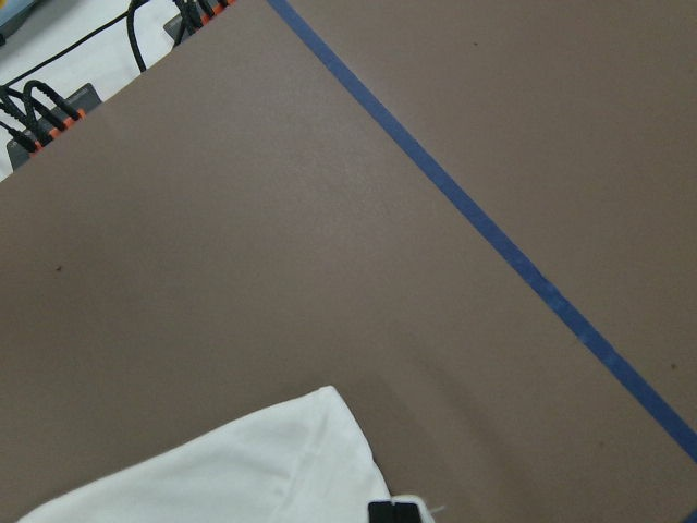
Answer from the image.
the spot at (x=656, y=85) depth: 30 cm
3D distance between the spot at (x=228, y=145) and the spot at (x=656, y=85): 26 cm
the spot at (x=27, y=187) camera distance: 33 cm
nearer the camera, the spot at (x=592, y=459) or the spot at (x=394, y=199): The spot at (x=592, y=459)
